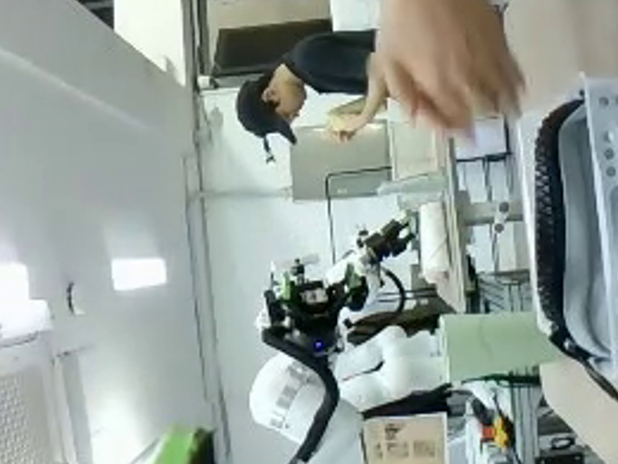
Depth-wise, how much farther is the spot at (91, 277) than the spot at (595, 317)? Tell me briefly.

The spot at (91, 277) sits 3.40 m further back.

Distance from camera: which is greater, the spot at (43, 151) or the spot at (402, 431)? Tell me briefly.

The spot at (43, 151) is farther.

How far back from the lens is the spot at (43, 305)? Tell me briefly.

Somewhere near 3.42 m.

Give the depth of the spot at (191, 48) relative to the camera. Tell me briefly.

Approximately 5.93 m.

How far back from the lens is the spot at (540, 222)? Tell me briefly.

About 0.61 m from the camera.

